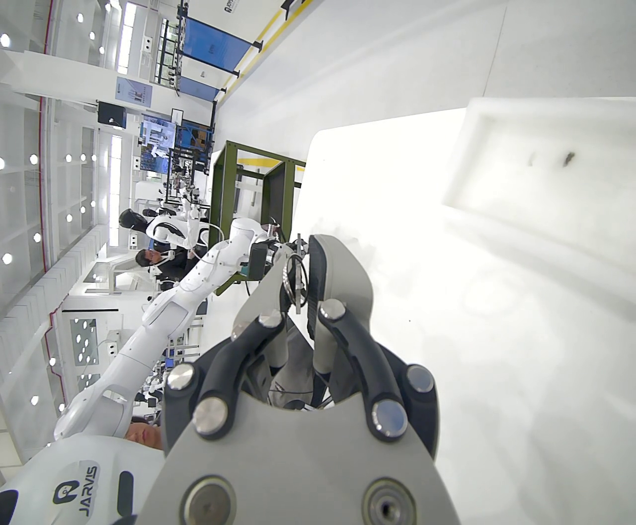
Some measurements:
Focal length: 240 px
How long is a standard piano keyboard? A full 88-key piano keyboard is about 122 cm (48 inches) long.
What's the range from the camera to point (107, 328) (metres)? That's 5.10 meters.
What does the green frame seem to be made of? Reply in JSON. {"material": "painted metal"}
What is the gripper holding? There seems to be a small, shiny metal piece between its fingertips.
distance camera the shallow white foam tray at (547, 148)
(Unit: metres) The depth is 0.25 meters.
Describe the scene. A grey and black robot gripper reaches over a white table with a shallow white tray on it, and the view is turned sideways. A white robot with JARVIS written on its body and a long white arm is at the left. Behind it is a large, bright indoor space with people, more equipment, a green metal frame and blue panels.
